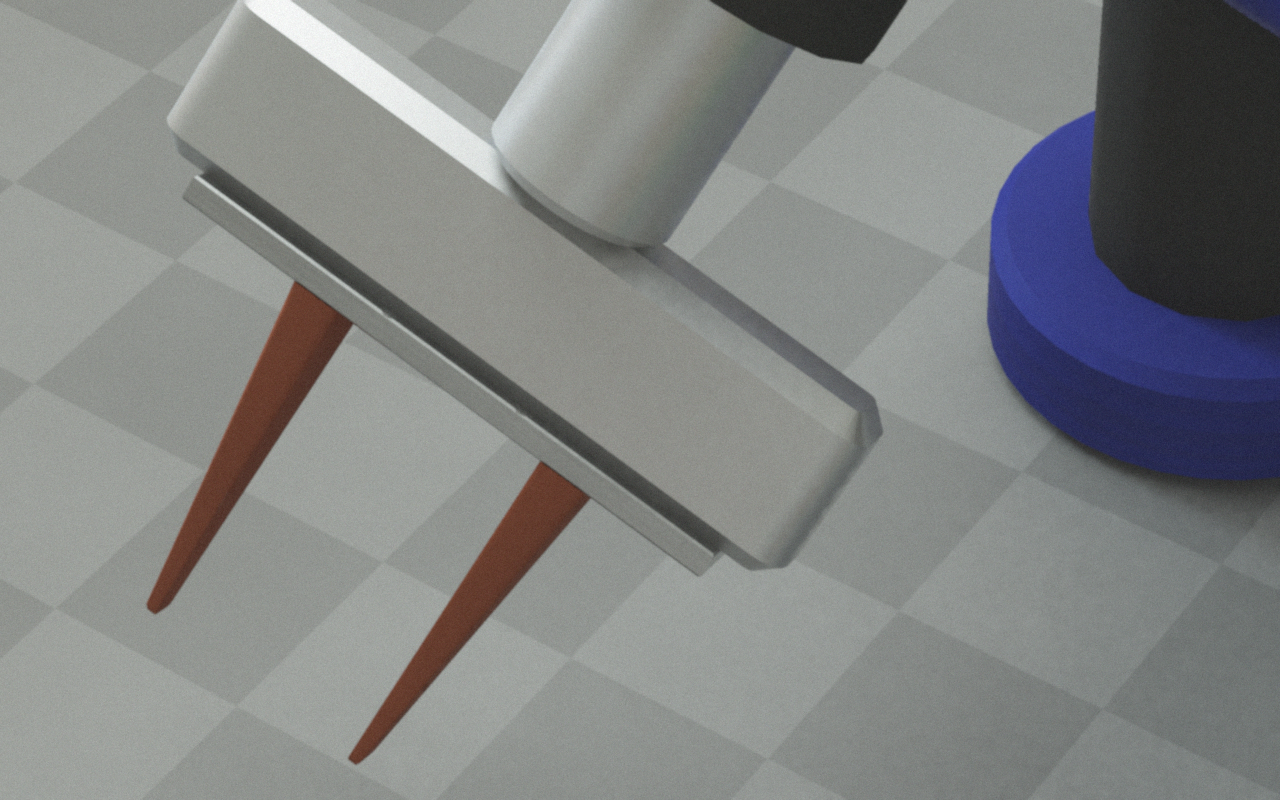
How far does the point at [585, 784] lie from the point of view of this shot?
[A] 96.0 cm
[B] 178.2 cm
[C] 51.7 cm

[A]

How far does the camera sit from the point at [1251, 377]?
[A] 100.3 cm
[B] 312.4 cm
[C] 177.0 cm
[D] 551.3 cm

[A]

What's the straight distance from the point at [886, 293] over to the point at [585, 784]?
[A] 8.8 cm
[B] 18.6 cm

[B]

